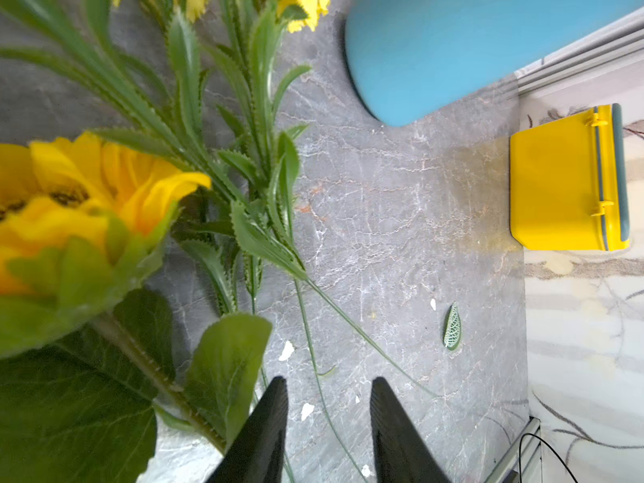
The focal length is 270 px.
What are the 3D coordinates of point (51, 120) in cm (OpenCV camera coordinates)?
(-9.7, -4.1, 9.8)

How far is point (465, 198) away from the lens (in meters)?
0.363

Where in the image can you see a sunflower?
[37,209]

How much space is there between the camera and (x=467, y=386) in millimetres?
339

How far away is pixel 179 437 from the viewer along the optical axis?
0.121 meters

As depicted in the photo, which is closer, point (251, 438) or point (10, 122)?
point (251, 438)

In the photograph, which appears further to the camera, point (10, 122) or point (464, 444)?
point (464, 444)

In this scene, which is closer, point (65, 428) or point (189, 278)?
point (65, 428)

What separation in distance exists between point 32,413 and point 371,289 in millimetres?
188

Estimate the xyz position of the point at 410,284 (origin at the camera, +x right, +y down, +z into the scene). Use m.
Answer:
(0.085, 0.038, 0.259)

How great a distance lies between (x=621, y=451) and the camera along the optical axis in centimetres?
49.9

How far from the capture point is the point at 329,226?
0.189 meters

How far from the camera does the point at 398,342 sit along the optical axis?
240 mm

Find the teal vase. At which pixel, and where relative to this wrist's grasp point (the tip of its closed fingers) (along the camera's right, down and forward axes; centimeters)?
(434, 63), offset (7.1, -15.7, 7.6)

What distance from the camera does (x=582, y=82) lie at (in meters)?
0.584

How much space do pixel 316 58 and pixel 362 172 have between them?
3.21 inches

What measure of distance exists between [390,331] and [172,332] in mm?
173

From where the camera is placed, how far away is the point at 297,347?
167 mm
